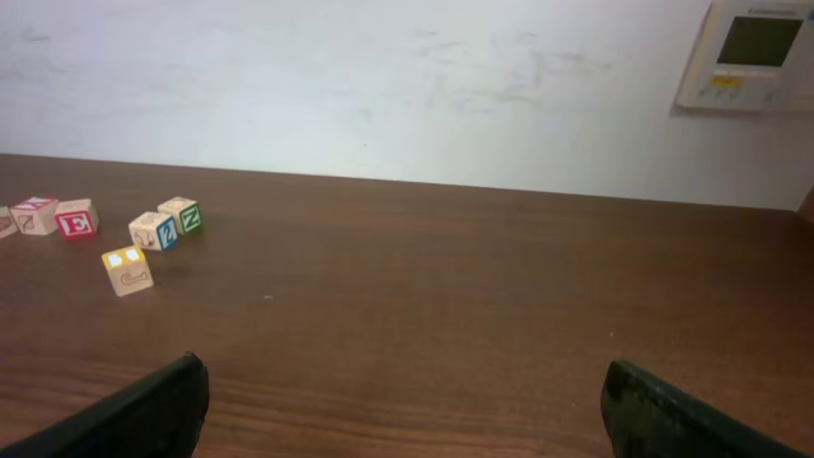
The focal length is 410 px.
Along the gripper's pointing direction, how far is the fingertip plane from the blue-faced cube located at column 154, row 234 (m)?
About 0.305 m
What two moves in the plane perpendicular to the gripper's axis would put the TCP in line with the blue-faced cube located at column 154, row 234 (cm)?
25.7 cm to the left, 11.0 cm down
